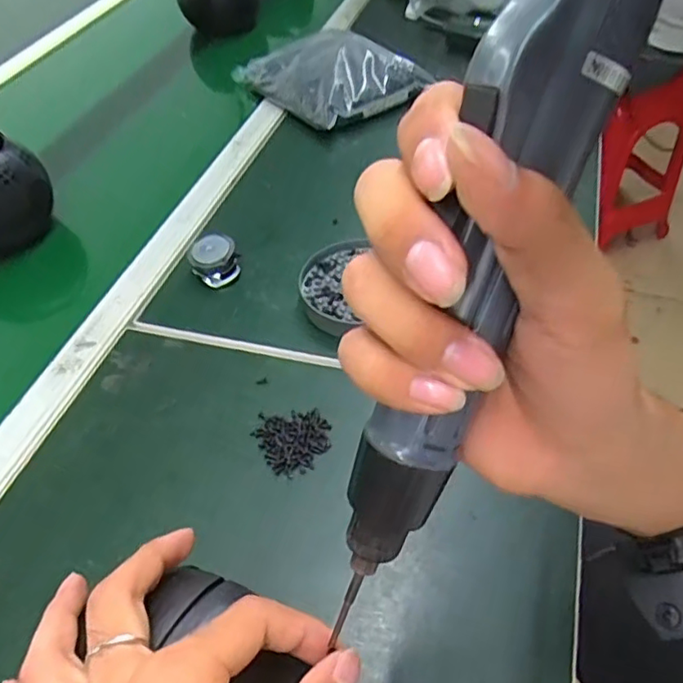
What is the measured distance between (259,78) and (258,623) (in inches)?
31.58

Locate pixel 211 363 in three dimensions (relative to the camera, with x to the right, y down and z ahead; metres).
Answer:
(-0.111, 0.020, 0.509)

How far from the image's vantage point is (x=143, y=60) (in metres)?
1.193

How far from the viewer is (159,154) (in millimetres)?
1370

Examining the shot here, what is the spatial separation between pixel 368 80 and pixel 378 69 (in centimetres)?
2.6

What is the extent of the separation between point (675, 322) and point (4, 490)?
158.3 centimetres

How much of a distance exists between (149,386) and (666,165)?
1.652 m

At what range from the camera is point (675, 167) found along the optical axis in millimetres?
1659

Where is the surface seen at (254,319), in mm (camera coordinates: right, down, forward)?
(-78, -19, 537)

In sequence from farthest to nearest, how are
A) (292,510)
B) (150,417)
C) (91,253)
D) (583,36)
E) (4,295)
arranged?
(91,253), (4,295), (150,417), (292,510), (583,36)

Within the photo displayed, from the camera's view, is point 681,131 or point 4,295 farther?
point 681,131

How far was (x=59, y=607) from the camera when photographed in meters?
0.236

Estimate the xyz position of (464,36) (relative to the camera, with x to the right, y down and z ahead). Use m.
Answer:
(0.183, -0.449, 0.909)

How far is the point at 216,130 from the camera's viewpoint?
4.164 feet

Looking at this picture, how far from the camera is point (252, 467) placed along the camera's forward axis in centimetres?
43.1

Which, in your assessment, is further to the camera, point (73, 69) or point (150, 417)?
point (73, 69)

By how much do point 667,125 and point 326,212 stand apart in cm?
131.3

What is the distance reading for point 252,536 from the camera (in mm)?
404

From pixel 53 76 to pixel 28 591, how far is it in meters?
1.190

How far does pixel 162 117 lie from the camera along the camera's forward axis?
4.235 ft

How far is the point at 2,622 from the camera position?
0.361 metres

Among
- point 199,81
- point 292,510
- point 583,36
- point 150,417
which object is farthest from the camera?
point 199,81

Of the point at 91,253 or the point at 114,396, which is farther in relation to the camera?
the point at 91,253
